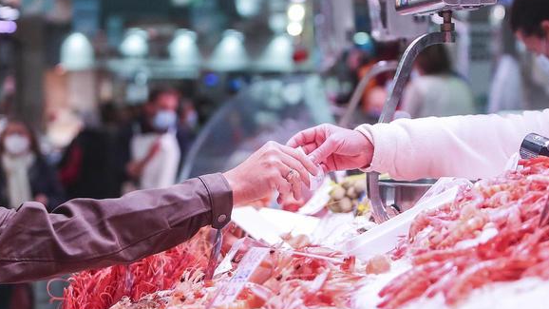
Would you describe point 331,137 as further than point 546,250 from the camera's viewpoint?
Yes

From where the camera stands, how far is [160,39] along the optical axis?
30.8 metres

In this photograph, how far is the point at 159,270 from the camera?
2483mm

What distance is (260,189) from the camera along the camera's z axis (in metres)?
2.13

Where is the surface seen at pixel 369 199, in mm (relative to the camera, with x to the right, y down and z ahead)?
(280, 132, 2991)

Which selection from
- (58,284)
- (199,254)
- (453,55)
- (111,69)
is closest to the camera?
(199,254)

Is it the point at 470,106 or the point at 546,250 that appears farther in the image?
the point at 470,106

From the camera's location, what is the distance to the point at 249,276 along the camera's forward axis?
1998 mm

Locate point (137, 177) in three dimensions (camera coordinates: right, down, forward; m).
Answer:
(-1.27, 0.21, 9.36)

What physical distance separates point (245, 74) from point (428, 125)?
29654 mm

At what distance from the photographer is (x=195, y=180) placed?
2.11 m

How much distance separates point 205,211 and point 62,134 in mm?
18515

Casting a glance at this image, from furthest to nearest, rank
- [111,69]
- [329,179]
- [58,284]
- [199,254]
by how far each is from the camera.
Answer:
[111,69] > [58,284] > [329,179] > [199,254]

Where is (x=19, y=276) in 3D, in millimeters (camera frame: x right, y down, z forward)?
(-497, 237, 1964)

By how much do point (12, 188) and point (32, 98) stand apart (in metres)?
19.2

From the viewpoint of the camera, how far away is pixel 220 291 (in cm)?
196

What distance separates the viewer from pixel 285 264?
209 centimetres

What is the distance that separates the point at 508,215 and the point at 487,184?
33 centimetres

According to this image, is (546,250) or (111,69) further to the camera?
(111,69)

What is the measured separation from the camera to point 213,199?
2.06m

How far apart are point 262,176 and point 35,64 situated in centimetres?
2543

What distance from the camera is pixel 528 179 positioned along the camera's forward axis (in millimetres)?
1975

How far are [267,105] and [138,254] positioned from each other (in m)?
5.49
